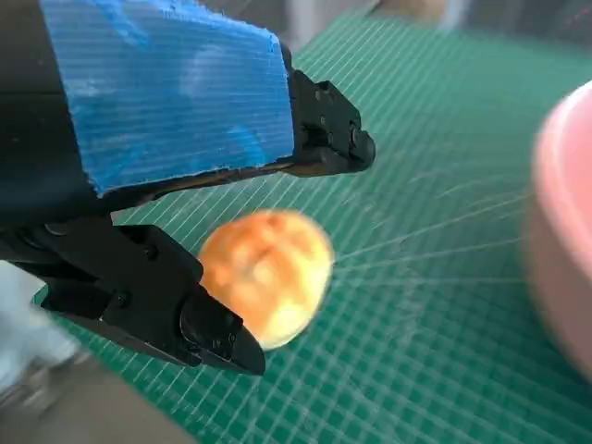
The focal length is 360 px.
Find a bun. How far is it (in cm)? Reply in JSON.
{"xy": [266, 274], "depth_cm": 17.5}
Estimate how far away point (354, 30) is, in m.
0.38
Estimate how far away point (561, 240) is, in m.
0.12
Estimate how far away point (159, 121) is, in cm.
5.8
